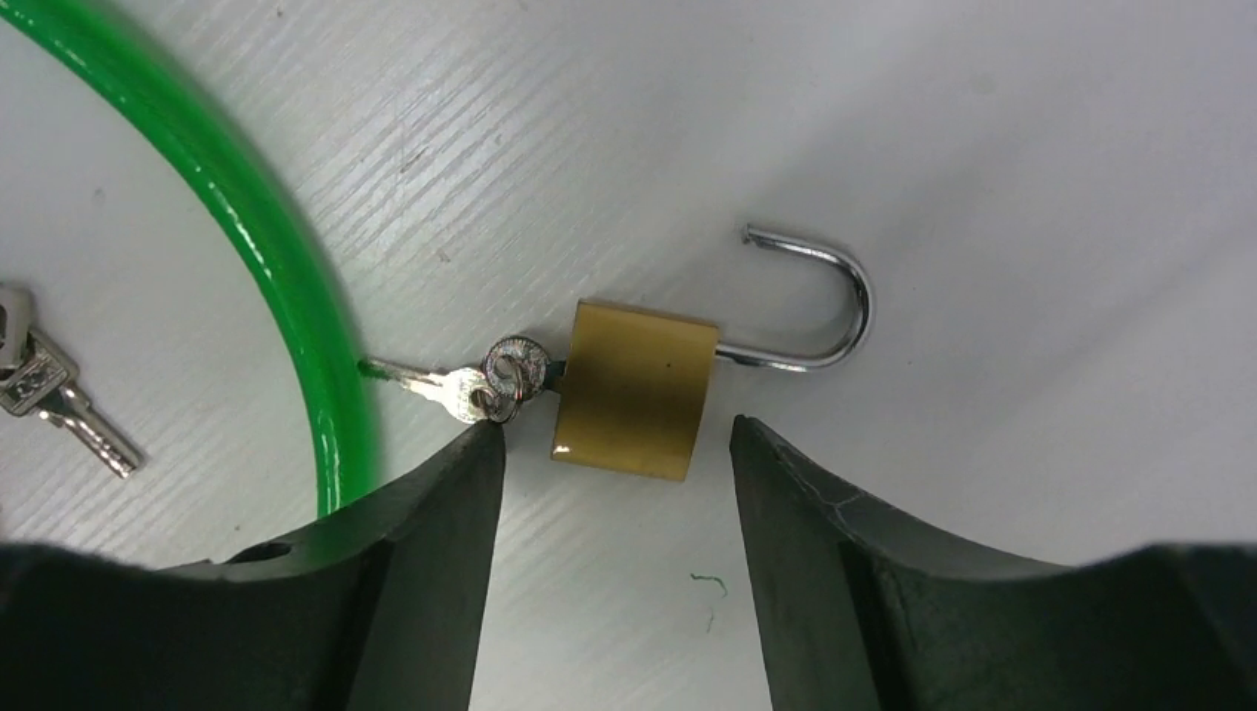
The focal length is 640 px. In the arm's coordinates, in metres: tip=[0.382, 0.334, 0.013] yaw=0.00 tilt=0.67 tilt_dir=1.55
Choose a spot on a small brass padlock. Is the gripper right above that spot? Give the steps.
Small brass padlock: at (644, 354)
Where the gripper would land: (618, 429)
Offset right in the image ≈ 0.005 m
Offset up in the image ≈ 0.019 m
Image right, in the arm's axes = (cos(yaw), sin(yaw)) = (cos(0.00), sin(0.00)) = (1.000, 0.000)
Image up, in the arm's axes = (-sin(yaw), cos(yaw)) = (0.000, 1.000)
Move = offset right × image right + offset up × image up = 0.005 × (1.000, 0.000) + 0.019 × (0.000, 1.000) = (0.005, 0.019) m
Goal = tip + move = (0.382, 0.334) + (0.005, 0.019) = (0.387, 0.353) m
Length of the move = √(0.005² + 0.019²) = 0.01965 m
Lined up (within 0.02 m)? 0.01965 < 0.02, so yes
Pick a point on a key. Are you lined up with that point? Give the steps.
Key: at (40, 391)
Where the gripper would land: (618, 429)
Offset right in the image ≈ -0.136 m
Offset up in the image ≈ 0.008 m
Image right, in the arm's axes = (cos(yaw), sin(yaw)) = (cos(0.00), sin(0.00)) = (1.000, 0.000)
Image up, in the arm's axes = (-sin(yaw), cos(yaw)) = (0.000, 1.000)
Move = offset right × image right + offset up × image up = -0.136 × (1.000, 0.000) + 0.008 × (0.000, 1.000) = (-0.136, 0.008) m
Goal = tip + move = (0.382, 0.334) + (-0.136, 0.008) = (0.246, 0.342) m
Length of the move = √((-0.136)² + 0.008²) = 0.136 m
Lined up (within 0.02 m)? 0.136 ≥ 0.02, so no
